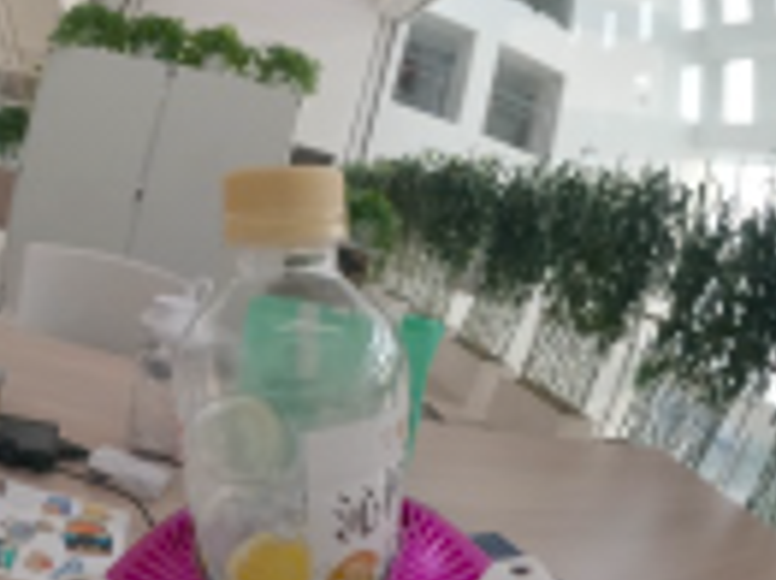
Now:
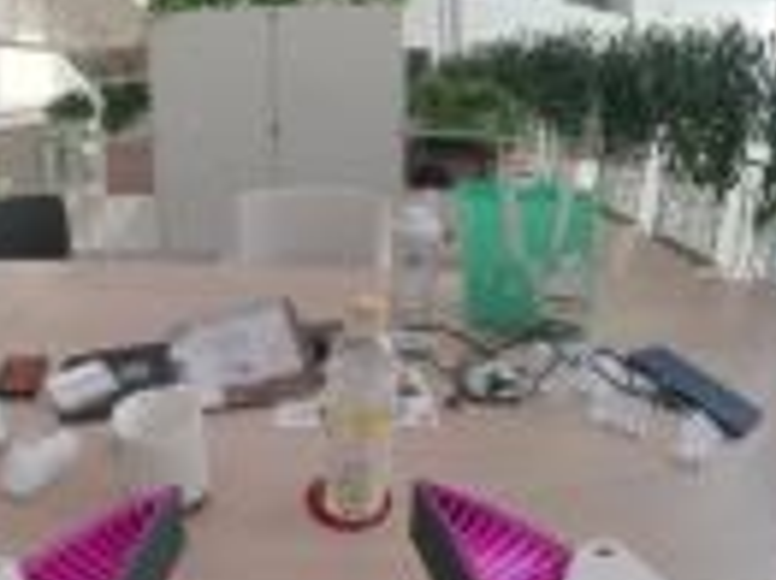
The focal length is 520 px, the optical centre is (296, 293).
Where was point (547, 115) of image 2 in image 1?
[433, 240]
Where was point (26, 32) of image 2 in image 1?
out of view
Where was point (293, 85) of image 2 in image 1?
[170, 152]
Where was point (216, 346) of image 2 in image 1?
out of view
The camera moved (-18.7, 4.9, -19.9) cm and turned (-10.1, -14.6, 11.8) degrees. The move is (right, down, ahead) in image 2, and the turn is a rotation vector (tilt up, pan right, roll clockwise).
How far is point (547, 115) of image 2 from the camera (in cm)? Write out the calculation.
Same point in image 1: (433, 240)
Lens distortion: too large to triangulate
Depth ≈ 429.4 cm
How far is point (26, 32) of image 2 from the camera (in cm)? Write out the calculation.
Same point in image 1: out of view, so can't triangulate
Depth ≈ 454.1 cm
